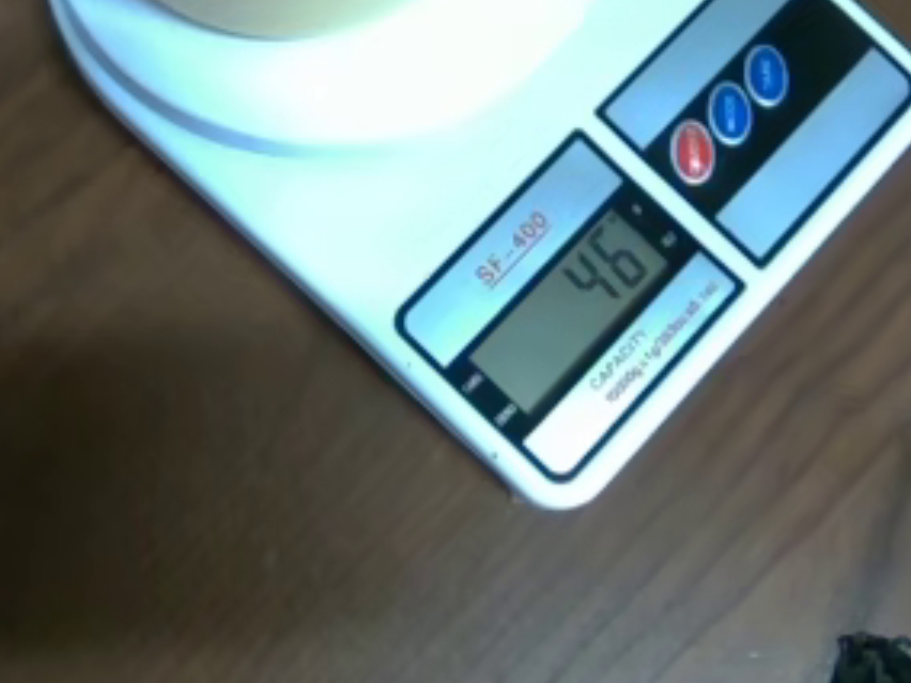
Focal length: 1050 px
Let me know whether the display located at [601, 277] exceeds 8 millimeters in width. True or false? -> True.
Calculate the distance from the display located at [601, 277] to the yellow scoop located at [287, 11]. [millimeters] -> Approximately 95 millimeters.
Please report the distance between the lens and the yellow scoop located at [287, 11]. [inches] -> Depth: 8.5 inches.
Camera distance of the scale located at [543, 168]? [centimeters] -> 25.2 centimeters or so.
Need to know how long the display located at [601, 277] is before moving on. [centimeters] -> close to 5.2 centimeters
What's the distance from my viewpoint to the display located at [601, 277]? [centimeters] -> It's roughly 24.7 centimeters from the lens.
